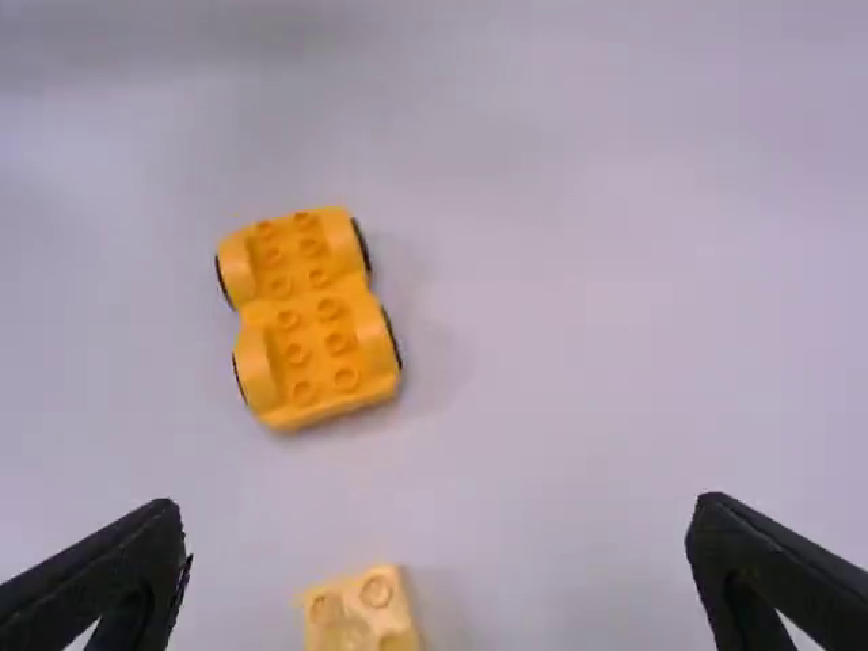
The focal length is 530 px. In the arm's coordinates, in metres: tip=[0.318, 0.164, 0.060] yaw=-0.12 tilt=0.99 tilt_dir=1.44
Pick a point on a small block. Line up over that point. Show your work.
Small block: pixel (361, 609)
Where the gripper would land: (438, 585)
Error right in the picture: about -0.023 m
Error up in the picture: about -0.009 m
Picture right, in the arm's axes = (cos(yaw), sin(yaw)) = (cos(-0.12), sin(-0.12)) = (0.993, -0.120)
Picture up, in the arm's axes = (-sin(yaw), cos(yaw)) = (0.120, 0.993)
Move = error right * picture right + error up * picture up = -0.023 * (0.993, -0.120) + (-0.009) * (0.120, 0.993) = (-0.024, -0.006) m
Goal = tip + move = (0.318, 0.164) + (-0.024, -0.006) = (0.294, 0.158) m
Length of the move = sqrt((-0.024)^2 + (-0.006)^2) = 0.025 m
Lined up before the move (within 0.02 m)? 0.025 >= 0.02, so no
